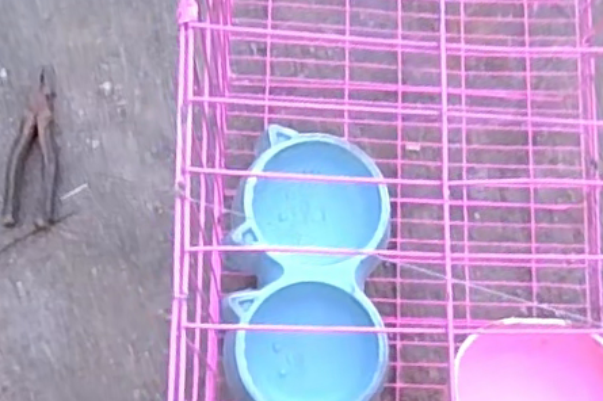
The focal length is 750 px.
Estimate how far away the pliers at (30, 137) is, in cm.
74.7
